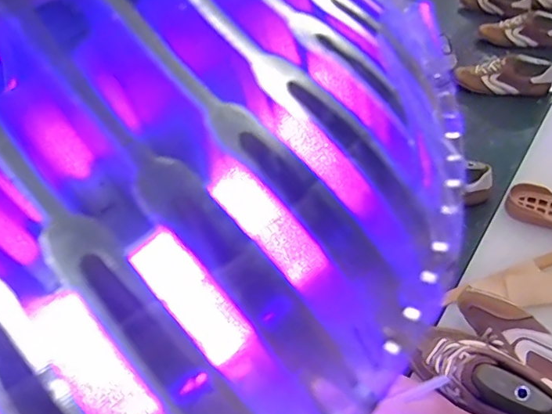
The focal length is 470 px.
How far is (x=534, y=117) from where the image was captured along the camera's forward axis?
113.2 centimetres

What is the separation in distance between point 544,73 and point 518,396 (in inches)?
40.28

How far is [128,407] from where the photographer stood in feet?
0.23

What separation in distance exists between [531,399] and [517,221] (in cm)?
43.5

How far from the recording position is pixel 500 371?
50.0 centimetres

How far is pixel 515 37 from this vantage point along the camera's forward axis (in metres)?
1.43

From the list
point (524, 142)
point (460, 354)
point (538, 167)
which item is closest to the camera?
point (460, 354)

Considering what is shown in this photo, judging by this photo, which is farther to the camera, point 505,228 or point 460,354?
point 505,228

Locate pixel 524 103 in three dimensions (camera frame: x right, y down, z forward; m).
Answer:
(0.668, -0.278, 1.216)

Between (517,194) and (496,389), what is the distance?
46.4 cm

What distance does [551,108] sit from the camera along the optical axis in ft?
4.08

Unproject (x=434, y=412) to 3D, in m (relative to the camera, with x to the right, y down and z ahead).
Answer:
(0.103, 0.133, 0.297)

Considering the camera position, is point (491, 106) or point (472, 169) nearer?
point (472, 169)

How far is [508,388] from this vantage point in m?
0.48

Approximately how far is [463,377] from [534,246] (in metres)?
0.41

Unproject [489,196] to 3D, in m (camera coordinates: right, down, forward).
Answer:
(0.460, -0.022, 0.976)

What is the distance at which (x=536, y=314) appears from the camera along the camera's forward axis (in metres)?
0.70

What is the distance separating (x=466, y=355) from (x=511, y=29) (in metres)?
1.26

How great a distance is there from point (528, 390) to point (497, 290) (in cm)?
27.3

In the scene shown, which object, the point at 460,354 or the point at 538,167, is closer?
the point at 460,354

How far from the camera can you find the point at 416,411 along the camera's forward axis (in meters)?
0.29

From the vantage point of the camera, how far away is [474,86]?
4.213ft

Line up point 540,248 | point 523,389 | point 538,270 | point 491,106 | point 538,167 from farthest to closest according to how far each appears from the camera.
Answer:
point 538,167 → point 491,106 → point 540,248 → point 538,270 → point 523,389
